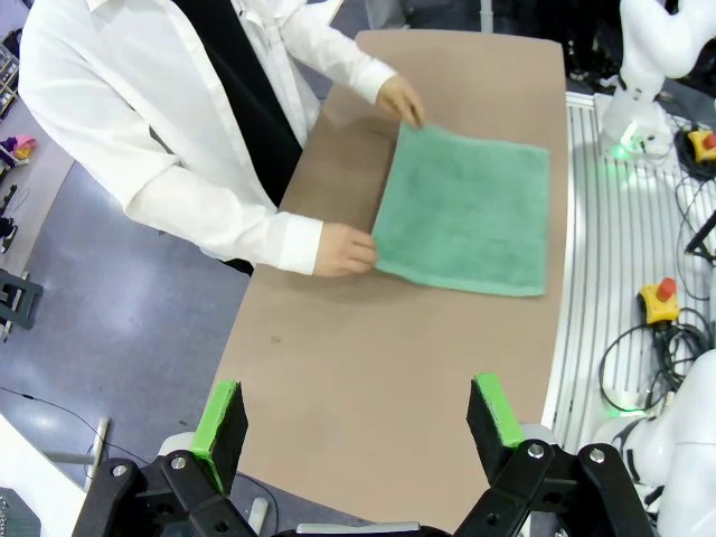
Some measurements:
more distant: the surface at (333, 467) or the towel at (464, 208) - the towel at (464, 208)
camera range to the surface at (668, 194) - 80.2 cm
the surface at (536, 375)-the surface at (284, 321) closer to camera - the surface at (536, 375)
the surface at (516, 244) distance from the towel at (464, 208) - 12.4 cm
the surface at (163, 286) z-depth - 201.5 cm
viewer distance to the surface at (313, 201) - 86.0 cm
the surface at (516, 244) distance from viewpoint - 71.5 cm
